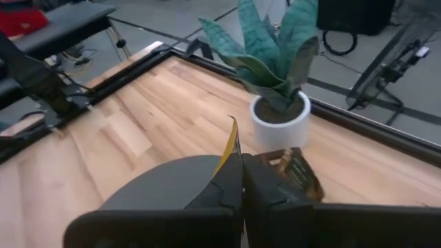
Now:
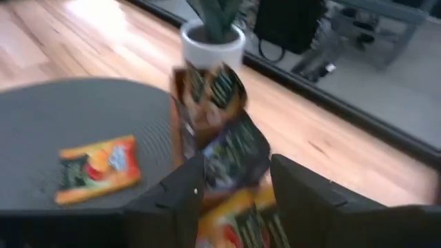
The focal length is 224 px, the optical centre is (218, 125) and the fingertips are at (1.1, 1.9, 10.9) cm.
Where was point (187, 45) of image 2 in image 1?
[257, 126]
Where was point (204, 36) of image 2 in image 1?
[271, 110]
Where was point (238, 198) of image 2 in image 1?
out of view
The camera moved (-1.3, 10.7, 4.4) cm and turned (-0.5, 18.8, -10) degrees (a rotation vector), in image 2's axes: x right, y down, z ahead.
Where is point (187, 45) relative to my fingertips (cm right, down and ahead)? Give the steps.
Same point in image 1: (257, 126)
Lens distortion: small
Corrected for the turn = (257, 126) rotated by (0.5, -18.8, 10) degrees = (183, 124)
Shift in y = 124 - 45 = 79 px
Pixels from centre = 124 - 125 = -1 px
Depth = (focal length * move down - pixels from centre * move ahead) / shift = (224 * 10.7 - (-1) * 4.4) / 79 = (2396.8 - (-4.4)) / 79 = 2401.2 / 79 = 30.4 cm
Right of the camera = (x - centre x) * depth / focal length = (187 - 218) * 30.4 / 224 = -4.2 cm
Down from the camera = (y - centre y) * depth / focal length = (45 - 125) * 30.4 / 224 = -10.9 cm
Offset = (right, down, depth) - fingertips = (-4.2, -10.9, 30.4) - (1.1, 1.9, 10.9) = (-5.3, -12.8, 19.5) cm
Between the fingers? no
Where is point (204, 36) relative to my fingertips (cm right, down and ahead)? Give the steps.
Same point in image 1: (271, 110)
Lens distortion: small
Corrected for the turn = (271, 110) rotated by (0.5, -18.8, 10) degrees = (199, 111)
Shift in y = 111 - 36 = 75 px
Pixels from centre = 111 - 125 = -14 px
Depth = (focal length * move down - pixels from centre * move ahead) / shift = (224 * 10.7 - (-14) * 4.4) / 75 = (2396.8 - (-61.6)) / 75 = 2458.4 / 75 = 32.8 cm
Right of the camera ≈ -2.0 cm
Down from the camera ≈ -13.2 cm
Offset = (right, down, depth) - fingertips = (-2.0, -13.2, 32.8) - (1.1, 1.9, 10.9) = (-3.1, -15.1, 21.9) cm
Between the fingers? no
